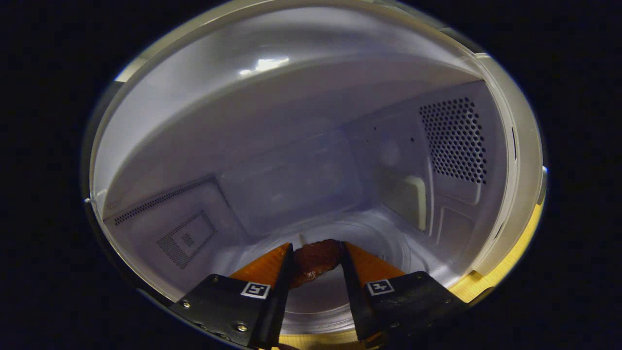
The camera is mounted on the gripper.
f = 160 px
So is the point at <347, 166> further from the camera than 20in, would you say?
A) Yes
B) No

B

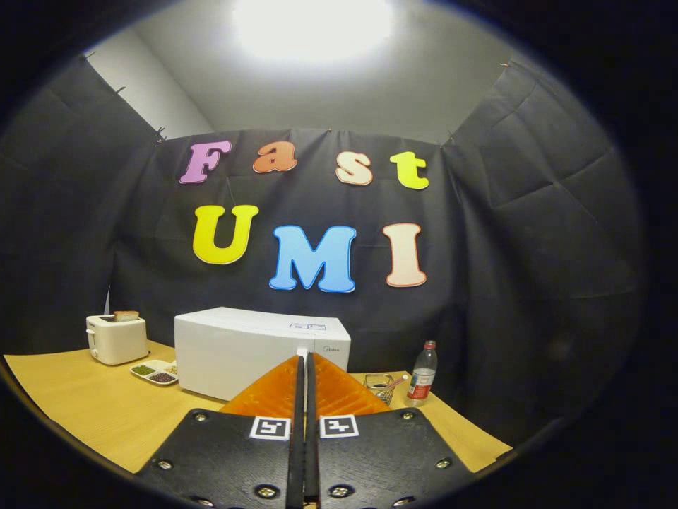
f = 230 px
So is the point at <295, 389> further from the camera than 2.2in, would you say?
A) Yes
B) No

A

